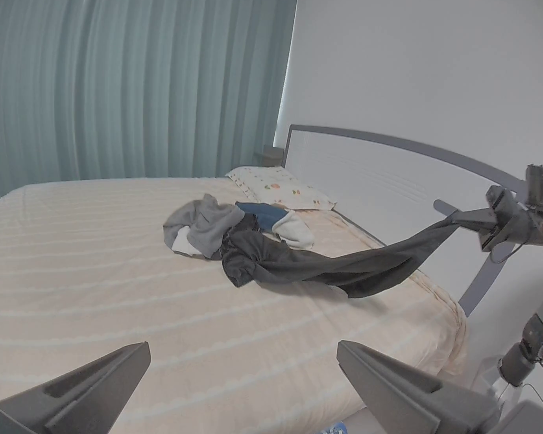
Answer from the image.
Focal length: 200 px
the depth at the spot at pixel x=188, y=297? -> ~39.6 cm
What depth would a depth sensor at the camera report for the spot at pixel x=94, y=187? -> ~92.9 cm
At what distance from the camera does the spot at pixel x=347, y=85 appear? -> ~101.6 cm
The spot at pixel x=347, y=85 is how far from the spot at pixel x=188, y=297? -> ~124.4 cm
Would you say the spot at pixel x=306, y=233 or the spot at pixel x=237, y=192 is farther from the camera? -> the spot at pixel x=237, y=192
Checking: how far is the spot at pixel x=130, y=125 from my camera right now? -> ~128.8 cm
